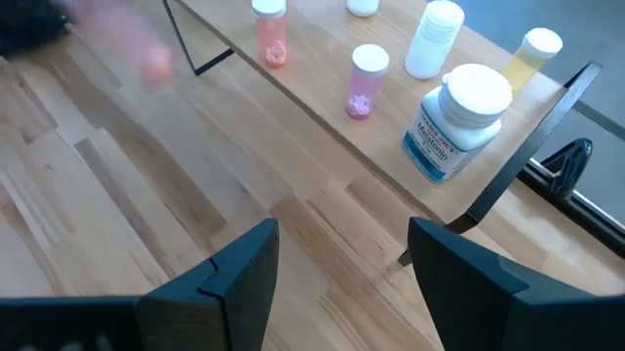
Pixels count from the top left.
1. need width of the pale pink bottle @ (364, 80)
2.4 centimeters
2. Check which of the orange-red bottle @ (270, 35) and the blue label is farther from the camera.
The orange-red bottle
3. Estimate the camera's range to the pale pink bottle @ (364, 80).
23.2 centimeters
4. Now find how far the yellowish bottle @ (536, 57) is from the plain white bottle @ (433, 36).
8.0 centimeters
